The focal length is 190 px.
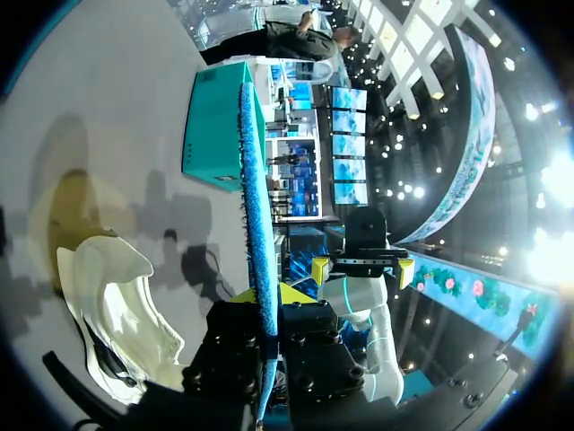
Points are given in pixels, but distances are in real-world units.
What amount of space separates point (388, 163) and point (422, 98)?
2.70 m

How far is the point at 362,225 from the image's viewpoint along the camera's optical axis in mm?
271

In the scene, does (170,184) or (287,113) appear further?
(287,113)

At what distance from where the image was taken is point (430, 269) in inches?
135.25

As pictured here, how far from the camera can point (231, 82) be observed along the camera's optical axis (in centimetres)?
36.5

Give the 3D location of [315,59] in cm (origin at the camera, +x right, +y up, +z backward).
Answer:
(29.6, 133.4, -121.0)

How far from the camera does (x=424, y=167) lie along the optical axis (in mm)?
4012

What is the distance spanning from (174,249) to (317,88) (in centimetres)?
760.8

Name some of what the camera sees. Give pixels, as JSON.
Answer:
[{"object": "sneaker", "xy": [108, 306]}, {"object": "insole", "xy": [257, 180]}]

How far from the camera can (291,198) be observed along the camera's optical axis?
21.267 feet

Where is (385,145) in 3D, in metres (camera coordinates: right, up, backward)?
(3.733, 2.503, -5.735)

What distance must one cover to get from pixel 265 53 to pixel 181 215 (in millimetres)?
1611

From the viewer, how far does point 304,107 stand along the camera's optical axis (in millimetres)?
6030

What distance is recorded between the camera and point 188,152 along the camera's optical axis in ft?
1.23

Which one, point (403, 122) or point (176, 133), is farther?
point (403, 122)

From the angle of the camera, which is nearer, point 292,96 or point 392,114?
point 392,114

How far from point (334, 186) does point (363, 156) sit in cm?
159.5

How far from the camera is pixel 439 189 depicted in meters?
3.56
